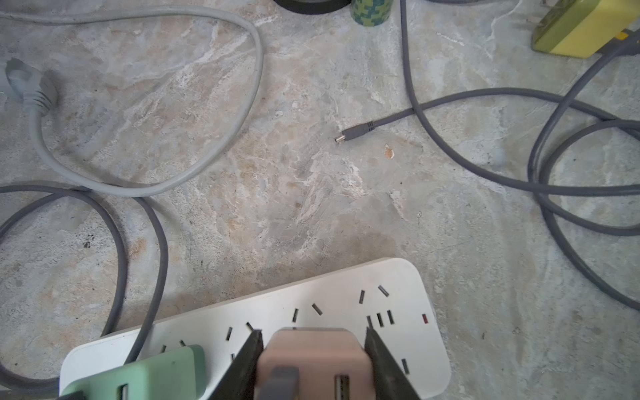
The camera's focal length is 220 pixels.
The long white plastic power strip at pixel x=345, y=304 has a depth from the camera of 13.9 centimetres.
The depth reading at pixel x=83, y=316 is 17.4 centimetres.
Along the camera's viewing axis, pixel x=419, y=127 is 19.6 centimetres out.
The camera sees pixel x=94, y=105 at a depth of 22.4 centimetres.
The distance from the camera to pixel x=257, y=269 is 17.5 centimetres.
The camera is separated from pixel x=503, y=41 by 21.2 centimetres.
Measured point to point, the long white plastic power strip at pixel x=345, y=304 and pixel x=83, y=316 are 20.3 centimetres apart.
